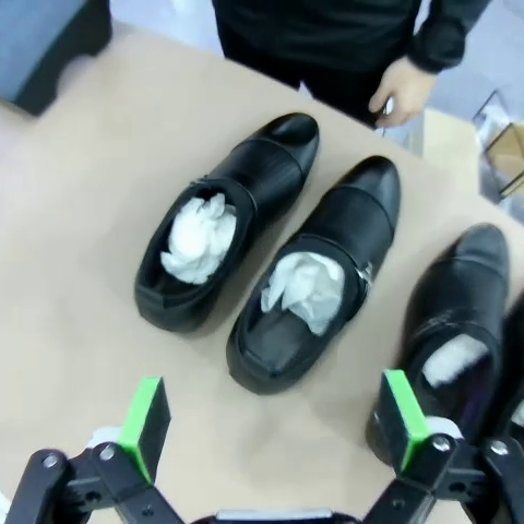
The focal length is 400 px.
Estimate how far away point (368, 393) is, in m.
0.36
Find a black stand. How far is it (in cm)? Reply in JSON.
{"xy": [13, 46], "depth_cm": 39.3}
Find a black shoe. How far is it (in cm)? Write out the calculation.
Position in the image: (261, 177)
Opposite edges: (188, 187), (254, 238)
Apparent size = sqrt((254 - 188)^2 + (238 - 187)^2) = 83 px
Actual size ≈ 7.1 cm
Depth = focal length * actual size / apparent size = 400 * 7.1 / 83 = 34.2 cm
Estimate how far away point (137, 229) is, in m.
0.40
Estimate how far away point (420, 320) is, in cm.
33.5
